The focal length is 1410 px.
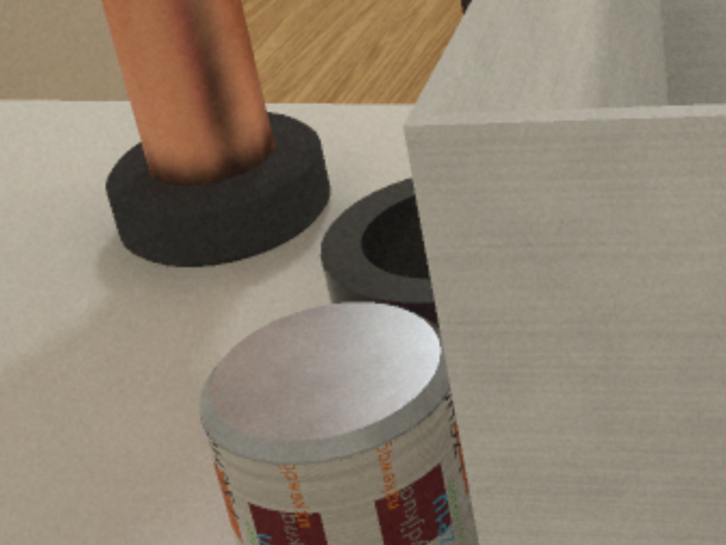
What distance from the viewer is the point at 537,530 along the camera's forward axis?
0.323m

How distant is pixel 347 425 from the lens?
38.1cm

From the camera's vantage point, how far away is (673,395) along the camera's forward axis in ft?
0.961

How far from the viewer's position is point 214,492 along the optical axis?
54.7 centimetres
